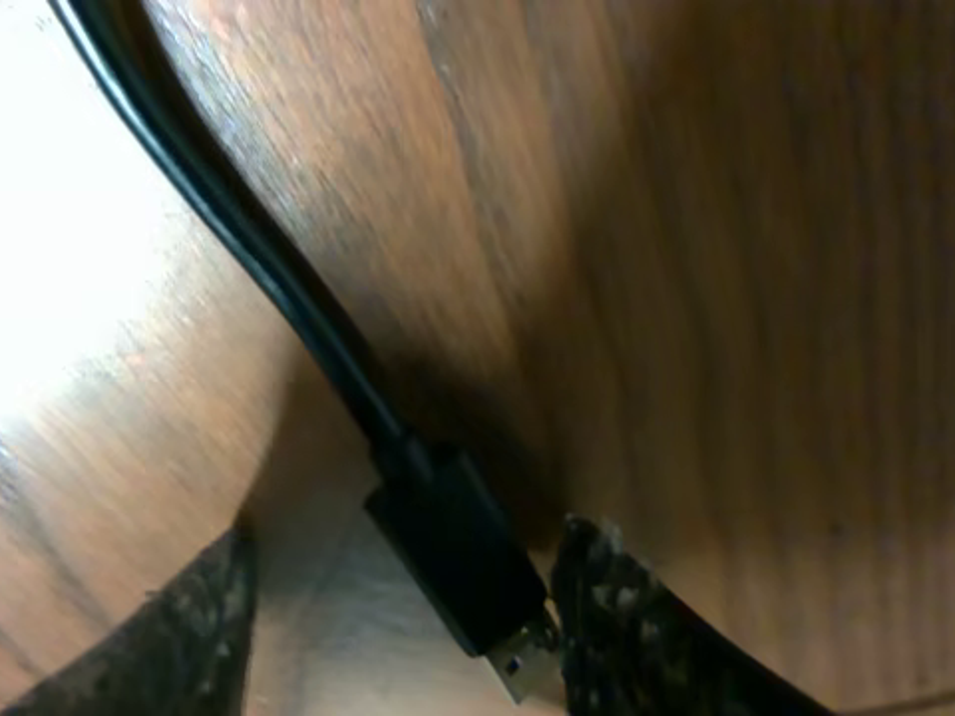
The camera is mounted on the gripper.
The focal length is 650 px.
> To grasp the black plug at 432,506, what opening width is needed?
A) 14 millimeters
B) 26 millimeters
A
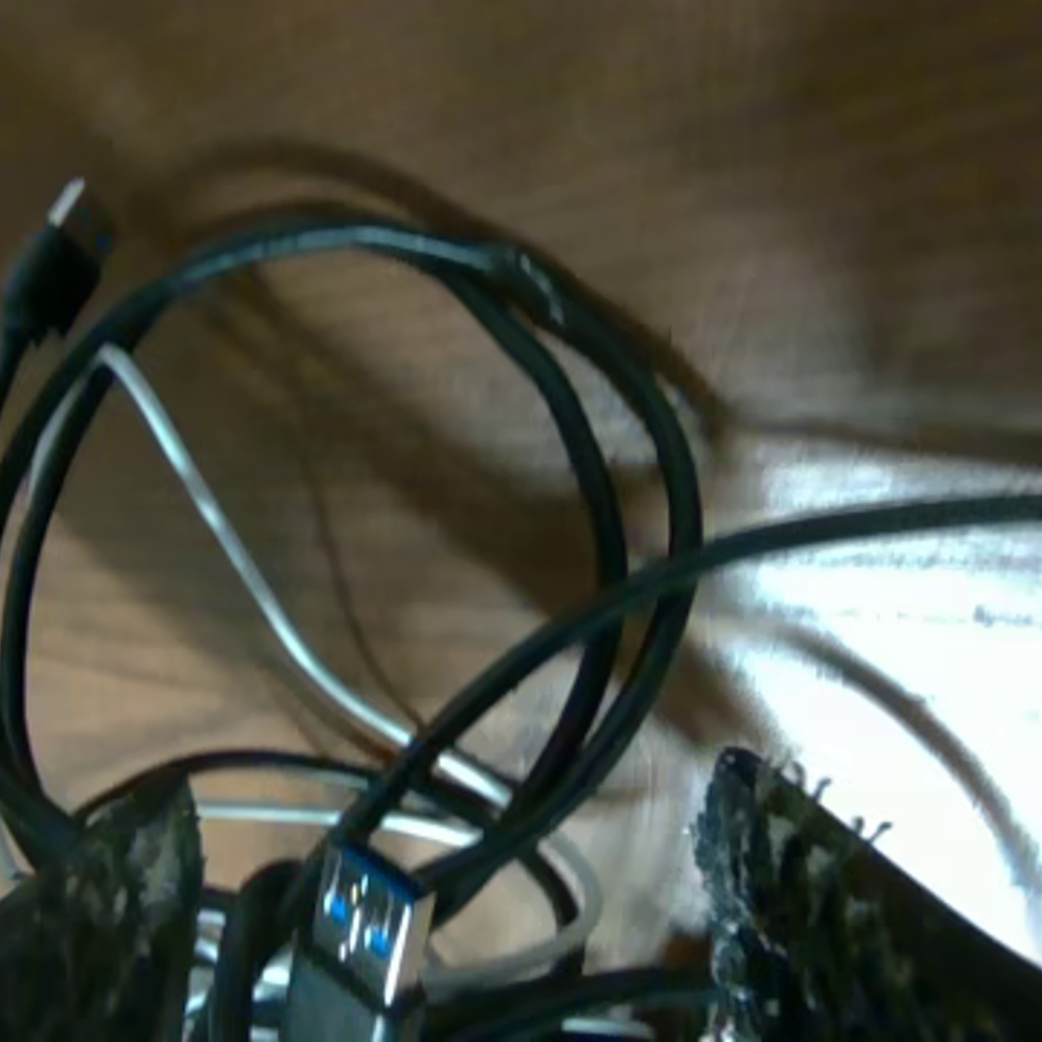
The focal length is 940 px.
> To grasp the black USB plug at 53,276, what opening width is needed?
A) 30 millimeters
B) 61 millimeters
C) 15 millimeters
C
